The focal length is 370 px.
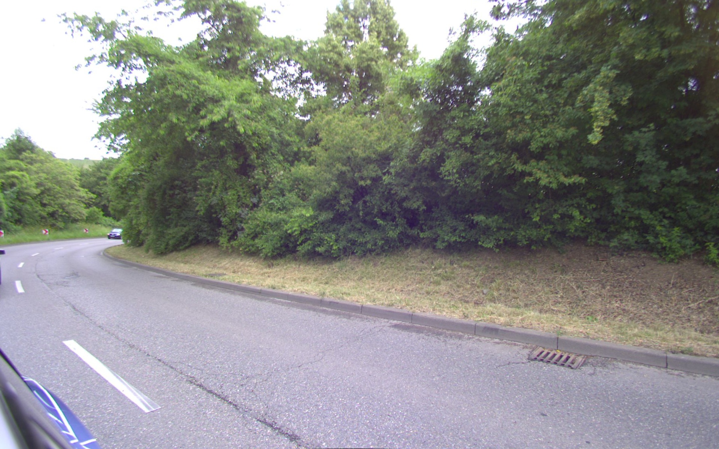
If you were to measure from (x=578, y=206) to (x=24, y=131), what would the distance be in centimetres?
6468

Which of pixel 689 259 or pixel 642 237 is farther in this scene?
pixel 642 237

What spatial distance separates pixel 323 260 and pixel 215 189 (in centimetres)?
558

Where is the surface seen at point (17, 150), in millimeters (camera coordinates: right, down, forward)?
(-43730, -9129, 48515)

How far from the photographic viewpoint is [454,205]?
8172 mm

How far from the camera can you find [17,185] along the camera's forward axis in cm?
3905

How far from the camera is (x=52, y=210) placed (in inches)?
1846

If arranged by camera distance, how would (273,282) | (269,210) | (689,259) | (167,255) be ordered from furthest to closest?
(167,255) → (269,210) → (273,282) → (689,259)

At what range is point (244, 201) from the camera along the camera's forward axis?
13143mm

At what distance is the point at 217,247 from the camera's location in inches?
624

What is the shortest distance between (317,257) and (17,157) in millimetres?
57605

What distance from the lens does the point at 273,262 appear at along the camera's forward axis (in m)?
11.4

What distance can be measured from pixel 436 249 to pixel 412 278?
1082 mm

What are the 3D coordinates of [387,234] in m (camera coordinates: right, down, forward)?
(0.82, 0.25, 9.19)

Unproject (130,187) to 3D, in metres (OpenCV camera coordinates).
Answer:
(-12.12, -1.87, 20.23)

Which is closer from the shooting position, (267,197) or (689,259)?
(689,259)

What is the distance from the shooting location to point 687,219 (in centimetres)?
595

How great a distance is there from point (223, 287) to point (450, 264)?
5.52 m

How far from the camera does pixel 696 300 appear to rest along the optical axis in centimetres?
503

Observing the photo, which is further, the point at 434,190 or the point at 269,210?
the point at 269,210

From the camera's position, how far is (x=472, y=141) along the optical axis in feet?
22.8

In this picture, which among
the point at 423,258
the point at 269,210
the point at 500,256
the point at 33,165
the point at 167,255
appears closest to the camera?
the point at 500,256

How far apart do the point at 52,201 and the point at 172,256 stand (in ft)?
140
